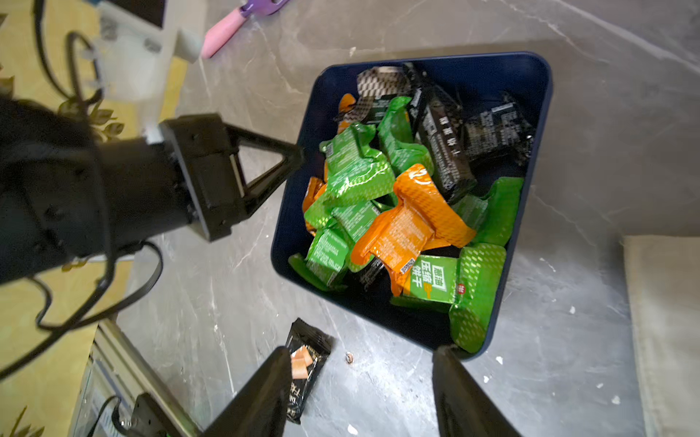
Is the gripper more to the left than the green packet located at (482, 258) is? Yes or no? yes
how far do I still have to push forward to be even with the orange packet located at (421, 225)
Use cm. It's 9.6 cm.
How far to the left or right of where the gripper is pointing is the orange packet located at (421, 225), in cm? Something like 4.6 cm right.
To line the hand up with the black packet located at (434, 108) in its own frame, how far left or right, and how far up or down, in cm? Move 5.4 cm right and 7.6 cm up.
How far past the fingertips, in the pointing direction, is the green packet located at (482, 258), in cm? 7.4 cm in the pointing direction.
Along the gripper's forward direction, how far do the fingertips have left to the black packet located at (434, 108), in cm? Approximately 13.1 cm.
